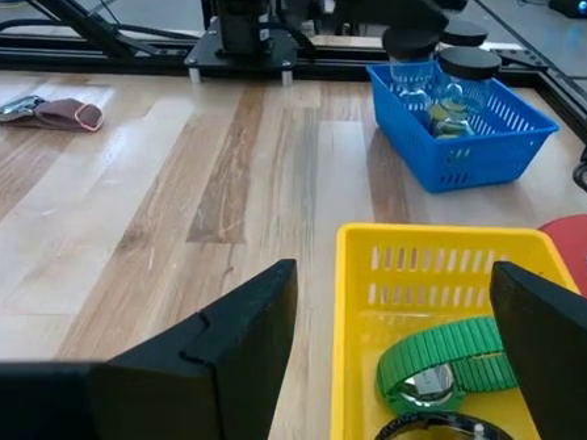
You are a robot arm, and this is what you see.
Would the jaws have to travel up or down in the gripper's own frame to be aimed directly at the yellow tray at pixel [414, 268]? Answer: Down
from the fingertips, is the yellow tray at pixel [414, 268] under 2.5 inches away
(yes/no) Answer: No
